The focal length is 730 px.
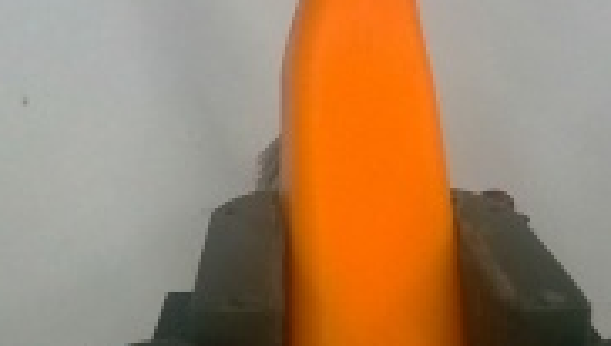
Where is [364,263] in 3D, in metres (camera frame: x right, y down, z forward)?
(0.007, 0.011, 0.088)

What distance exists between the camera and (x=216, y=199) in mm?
187

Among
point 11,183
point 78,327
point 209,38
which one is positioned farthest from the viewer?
point 209,38

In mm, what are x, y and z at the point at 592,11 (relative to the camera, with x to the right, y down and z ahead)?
(85, -47, 224)

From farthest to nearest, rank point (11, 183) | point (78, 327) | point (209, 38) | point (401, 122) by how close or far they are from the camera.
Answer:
point (209, 38), point (11, 183), point (78, 327), point (401, 122)

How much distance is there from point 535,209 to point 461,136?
28mm

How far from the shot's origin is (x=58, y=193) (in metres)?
0.187

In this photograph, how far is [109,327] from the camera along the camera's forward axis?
0.168m

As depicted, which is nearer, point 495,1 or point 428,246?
point 428,246

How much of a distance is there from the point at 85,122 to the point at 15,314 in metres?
0.056

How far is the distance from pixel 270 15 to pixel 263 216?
0.427 feet

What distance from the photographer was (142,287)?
0.570 ft

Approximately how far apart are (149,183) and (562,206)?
107mm

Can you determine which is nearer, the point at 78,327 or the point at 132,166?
the point at 78,327

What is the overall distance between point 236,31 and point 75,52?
4.6 centimetres

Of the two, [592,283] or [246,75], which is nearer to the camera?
[592,283]

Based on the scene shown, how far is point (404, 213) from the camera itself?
0.090 m

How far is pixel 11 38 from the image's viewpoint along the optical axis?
21.3cm

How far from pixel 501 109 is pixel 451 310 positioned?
127 millimetres

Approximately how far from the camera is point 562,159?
196 mm

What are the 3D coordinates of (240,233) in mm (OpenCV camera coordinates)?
(-9, 8, 96)

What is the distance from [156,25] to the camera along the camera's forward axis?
8.54 inches

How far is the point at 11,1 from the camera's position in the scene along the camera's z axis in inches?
8.70
